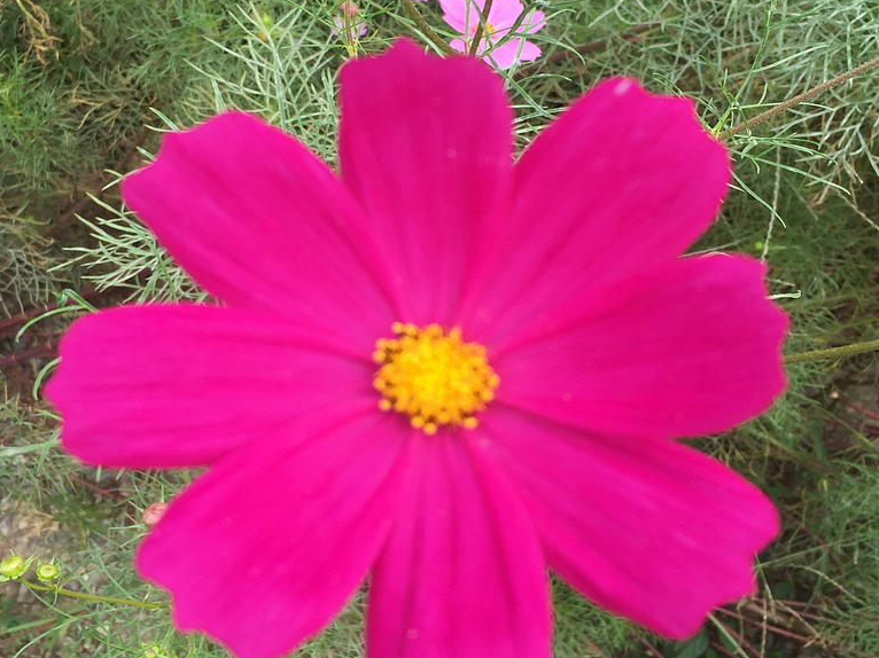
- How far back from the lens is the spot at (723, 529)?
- Roughly 143 mm
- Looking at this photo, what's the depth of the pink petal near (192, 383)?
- Roughly 141 mm
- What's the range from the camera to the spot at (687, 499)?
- Roughly 145 mm
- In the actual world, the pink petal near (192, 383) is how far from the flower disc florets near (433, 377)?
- Roughly 27 mm
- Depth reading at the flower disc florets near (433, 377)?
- Roughly 154 mm
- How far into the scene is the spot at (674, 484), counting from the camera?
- Roughly 146 mm
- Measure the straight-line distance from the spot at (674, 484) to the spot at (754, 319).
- Roughly 19 mm
